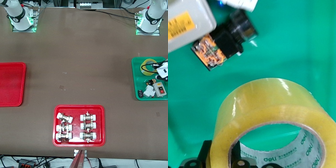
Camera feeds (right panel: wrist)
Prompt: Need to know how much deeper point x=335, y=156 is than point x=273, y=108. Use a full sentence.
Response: The camera's distance to point x=335, y=156 is greater than its distance to point x=273, y=108 by 2.3 centimeters.

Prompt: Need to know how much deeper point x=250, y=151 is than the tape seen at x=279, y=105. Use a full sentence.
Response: The camera's distance to point x=250, y=151 is greater than its distance to the tape seen at x=279, y=105 by 7.6 centimeters.

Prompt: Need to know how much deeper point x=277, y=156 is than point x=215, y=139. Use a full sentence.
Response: The camera's distance to point x=277, y=156 is greater than its distance to point x=215, y=139 by 6.4 centimeters.

